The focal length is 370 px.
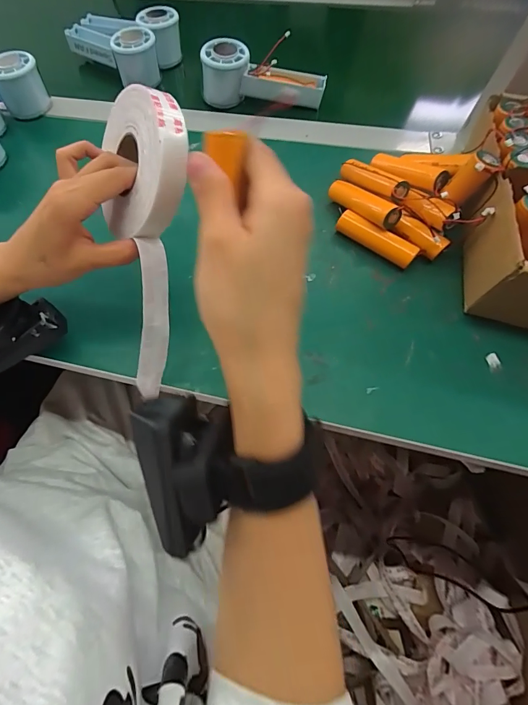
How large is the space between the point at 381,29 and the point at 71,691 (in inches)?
32.75

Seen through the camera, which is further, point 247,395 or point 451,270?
point 451,270

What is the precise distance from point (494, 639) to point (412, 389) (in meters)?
0.559

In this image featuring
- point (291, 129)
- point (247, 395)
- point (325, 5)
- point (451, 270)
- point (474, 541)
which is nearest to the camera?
point (247, 395)

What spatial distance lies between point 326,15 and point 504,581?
3.183ft

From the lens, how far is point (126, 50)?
1.203ft

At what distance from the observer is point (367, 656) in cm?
67.8

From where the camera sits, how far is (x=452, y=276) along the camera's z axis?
1.115 ft

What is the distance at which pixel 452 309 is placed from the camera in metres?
0.331

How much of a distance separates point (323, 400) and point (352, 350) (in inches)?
1.90

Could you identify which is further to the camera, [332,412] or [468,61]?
[468,61]

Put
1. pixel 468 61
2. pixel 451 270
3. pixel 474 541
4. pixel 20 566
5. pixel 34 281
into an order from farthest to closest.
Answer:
pixel 474 541, pixel 468 61, pixel 451 270, pixel 34 281, pixel 20 566

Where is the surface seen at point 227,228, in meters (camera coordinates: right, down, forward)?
(-0.017, -0.057, 0.155)

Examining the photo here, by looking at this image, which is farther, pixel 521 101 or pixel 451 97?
pixel 451 97

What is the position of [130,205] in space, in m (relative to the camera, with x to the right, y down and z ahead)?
(-0.092, -0.101, 0.224)

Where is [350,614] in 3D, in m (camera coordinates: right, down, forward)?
(0.115, 0.364, 0.674)

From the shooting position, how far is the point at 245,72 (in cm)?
36.8

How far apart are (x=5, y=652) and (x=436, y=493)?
73.7cm

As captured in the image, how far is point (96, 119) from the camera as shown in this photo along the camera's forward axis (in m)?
0.386

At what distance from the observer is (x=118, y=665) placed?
0.205 meters

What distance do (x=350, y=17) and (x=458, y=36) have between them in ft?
0.589

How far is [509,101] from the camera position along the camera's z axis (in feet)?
1.033

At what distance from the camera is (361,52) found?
59.3cm
